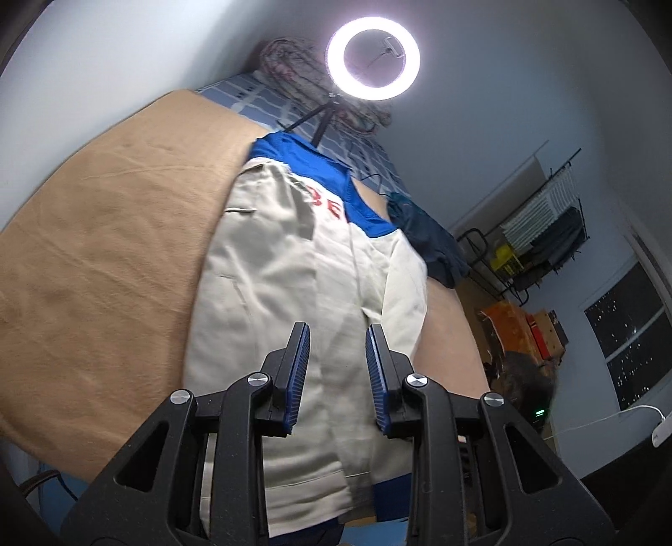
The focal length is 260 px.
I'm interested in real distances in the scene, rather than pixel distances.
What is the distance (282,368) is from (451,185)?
7.641ft

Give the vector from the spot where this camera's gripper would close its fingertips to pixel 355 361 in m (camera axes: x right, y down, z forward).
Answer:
(0.027, 0.089, 0.192)

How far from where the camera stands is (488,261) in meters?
2.276

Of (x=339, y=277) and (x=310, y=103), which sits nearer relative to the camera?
(x=339, y=277)

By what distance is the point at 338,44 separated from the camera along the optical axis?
0.487m

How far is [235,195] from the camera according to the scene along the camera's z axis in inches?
13.48

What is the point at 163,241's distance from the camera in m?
0.250

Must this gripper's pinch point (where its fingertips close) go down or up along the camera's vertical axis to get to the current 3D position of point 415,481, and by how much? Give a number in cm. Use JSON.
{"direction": "down", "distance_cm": 2.1}

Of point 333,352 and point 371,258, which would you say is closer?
point 333,352

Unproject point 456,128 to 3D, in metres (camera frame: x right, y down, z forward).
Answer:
(0.920, -1.043, 1.609)

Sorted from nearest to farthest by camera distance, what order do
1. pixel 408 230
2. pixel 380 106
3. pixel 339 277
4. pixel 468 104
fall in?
pixel 339 277 → pixel 408 230 → pixel 380 106 → pixel 468 104

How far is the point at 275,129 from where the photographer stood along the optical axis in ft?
2.187

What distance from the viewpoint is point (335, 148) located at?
2.998ft

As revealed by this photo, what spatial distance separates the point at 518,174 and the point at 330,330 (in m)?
2.585

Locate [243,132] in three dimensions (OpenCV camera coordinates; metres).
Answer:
(-0.205, -0.301, 0.507)

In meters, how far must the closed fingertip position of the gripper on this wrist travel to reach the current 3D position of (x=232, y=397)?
0.069

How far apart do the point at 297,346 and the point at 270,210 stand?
29.1cm

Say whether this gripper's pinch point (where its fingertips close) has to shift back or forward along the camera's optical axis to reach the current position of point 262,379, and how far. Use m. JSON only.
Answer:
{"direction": "back", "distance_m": 0.051}

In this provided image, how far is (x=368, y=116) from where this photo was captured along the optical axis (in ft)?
3.754

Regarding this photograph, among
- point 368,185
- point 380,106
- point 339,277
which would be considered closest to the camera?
point 339,277

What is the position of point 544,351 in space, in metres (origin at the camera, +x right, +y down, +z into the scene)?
(1.722, 0.698, 1.534)

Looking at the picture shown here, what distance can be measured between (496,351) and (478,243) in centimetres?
109.9

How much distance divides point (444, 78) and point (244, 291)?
1.869 meters

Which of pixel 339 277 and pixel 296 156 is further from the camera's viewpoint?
pixel 296 156

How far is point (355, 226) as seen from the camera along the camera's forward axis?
0.545 metres

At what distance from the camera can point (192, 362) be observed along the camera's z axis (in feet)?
0.636

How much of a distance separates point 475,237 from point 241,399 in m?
2.643
